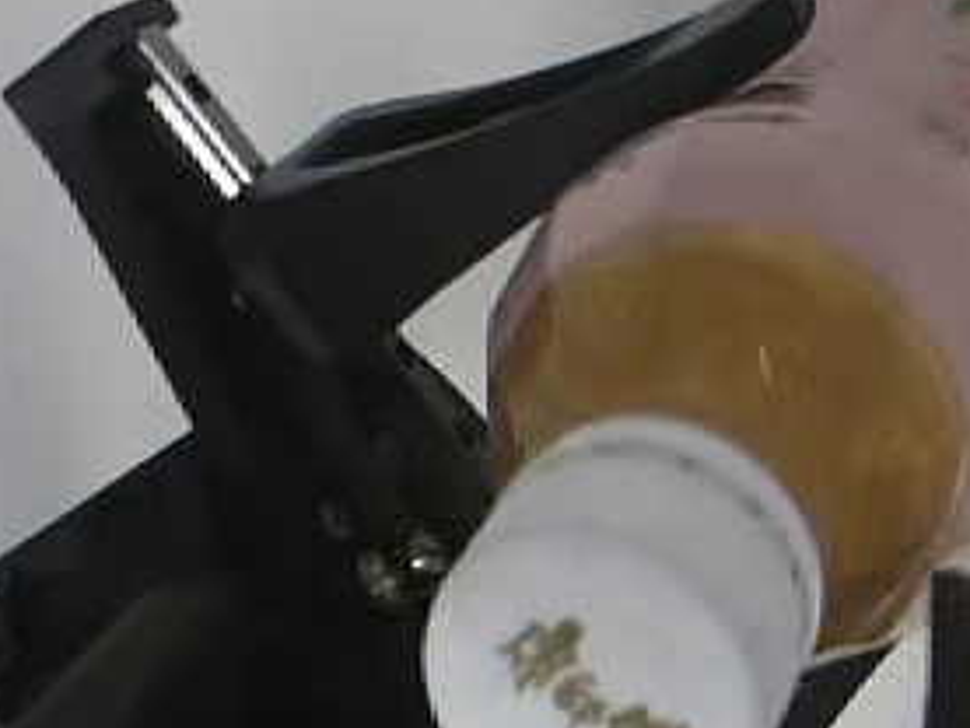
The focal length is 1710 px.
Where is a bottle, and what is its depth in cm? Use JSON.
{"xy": [870, 313], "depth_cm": 13.9}
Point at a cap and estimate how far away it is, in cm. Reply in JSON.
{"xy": [628, 628], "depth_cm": 10.8}
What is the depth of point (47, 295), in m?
0.480
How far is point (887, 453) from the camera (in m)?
0.136
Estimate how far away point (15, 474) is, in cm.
51.1
